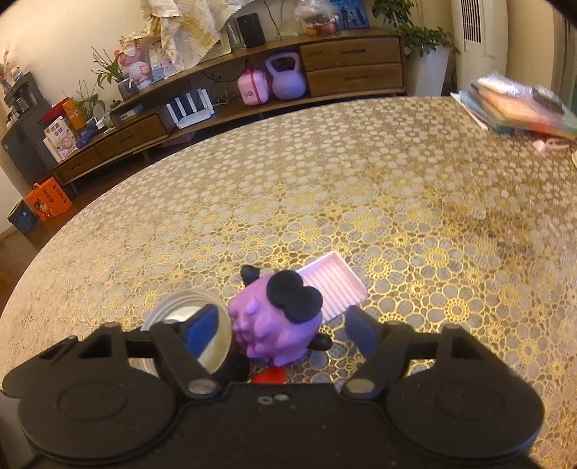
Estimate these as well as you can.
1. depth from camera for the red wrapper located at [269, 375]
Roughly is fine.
141 mm, roughly.
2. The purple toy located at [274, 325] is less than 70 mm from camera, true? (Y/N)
N
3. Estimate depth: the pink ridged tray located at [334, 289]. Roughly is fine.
I'd estimate 184 mm.
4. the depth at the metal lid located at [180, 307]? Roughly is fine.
Approximately 185 mm.
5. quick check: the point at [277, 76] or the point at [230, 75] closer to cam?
The point at [277, 76] is the nearer one.
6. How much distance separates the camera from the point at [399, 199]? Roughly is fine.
228 mm from the camera.
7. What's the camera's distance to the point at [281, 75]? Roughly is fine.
Around 1179 mm.
